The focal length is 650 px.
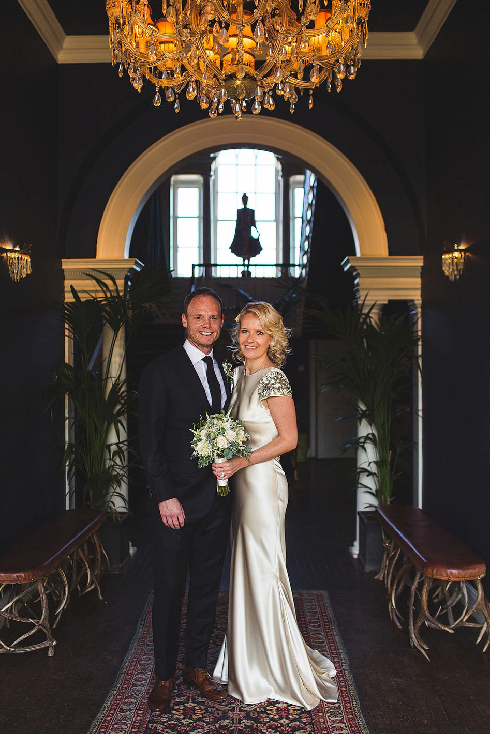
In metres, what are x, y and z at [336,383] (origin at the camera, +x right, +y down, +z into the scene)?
(0.78, 0.14, 5.53)

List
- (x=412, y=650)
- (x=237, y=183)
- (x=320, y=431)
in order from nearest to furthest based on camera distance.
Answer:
(x=412, y=650) → (x=320, y=431) → (x=237, y=183)

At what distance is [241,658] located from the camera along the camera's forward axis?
319 cm

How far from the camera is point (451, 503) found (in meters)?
4.88

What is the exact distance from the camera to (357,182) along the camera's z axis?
581cm

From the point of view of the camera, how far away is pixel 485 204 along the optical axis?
4176mm

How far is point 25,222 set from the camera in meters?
4.77

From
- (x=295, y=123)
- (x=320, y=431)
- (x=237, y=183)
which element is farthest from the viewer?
(x=237, y=183)

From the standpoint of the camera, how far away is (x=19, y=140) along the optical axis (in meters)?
4.71

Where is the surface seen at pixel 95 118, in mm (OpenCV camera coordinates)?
(-1309, -2184, 5693)

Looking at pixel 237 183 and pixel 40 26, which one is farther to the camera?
pixel 237 183

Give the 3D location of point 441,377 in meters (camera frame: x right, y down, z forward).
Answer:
(1.57, 0.08, 5.18)

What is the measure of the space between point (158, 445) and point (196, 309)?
69 cm

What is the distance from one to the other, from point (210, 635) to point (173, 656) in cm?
22

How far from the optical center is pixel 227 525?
3.38 metres

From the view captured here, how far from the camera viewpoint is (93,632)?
13.5ft

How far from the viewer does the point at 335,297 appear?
878cm

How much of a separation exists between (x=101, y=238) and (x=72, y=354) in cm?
106

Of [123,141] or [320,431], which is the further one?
[320,431]

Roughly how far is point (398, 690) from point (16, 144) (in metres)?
4.27

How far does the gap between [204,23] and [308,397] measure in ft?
34.5

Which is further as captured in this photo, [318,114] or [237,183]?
[237,183]

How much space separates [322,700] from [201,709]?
23.7 inches
